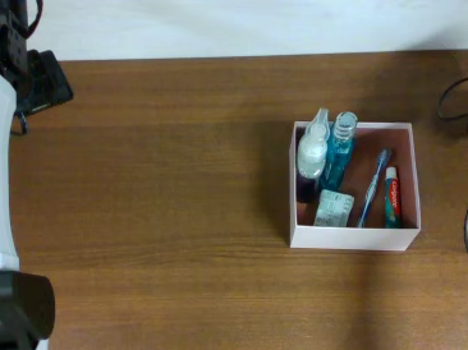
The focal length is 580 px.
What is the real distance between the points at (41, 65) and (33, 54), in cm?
1.6
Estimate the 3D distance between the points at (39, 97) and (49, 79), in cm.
2.6
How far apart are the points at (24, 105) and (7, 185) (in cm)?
18.9
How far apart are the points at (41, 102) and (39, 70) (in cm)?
3.9
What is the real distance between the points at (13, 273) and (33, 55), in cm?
33.6
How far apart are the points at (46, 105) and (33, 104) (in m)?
0.016
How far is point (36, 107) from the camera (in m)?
0.707
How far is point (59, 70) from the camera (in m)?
0.736
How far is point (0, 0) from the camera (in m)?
0.579
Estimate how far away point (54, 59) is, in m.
0.740
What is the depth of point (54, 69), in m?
0.734
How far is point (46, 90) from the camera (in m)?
0.711
